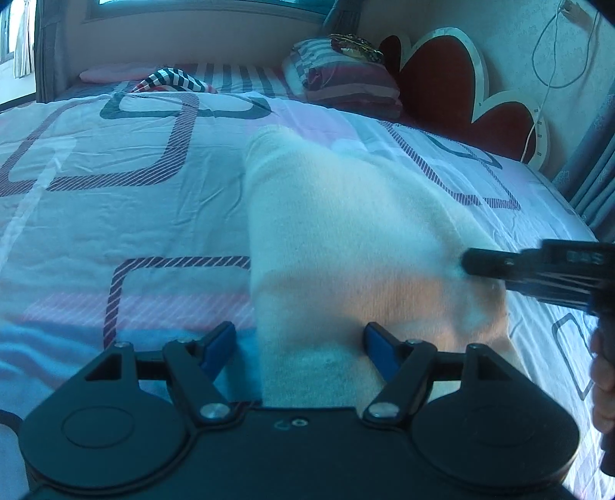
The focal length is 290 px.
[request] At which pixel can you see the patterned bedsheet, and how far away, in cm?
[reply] (115, 215), 19.0 cm
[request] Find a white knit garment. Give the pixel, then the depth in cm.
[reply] (338, 231), 16.5 cm
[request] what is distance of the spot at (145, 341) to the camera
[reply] roughly 13.9 cm
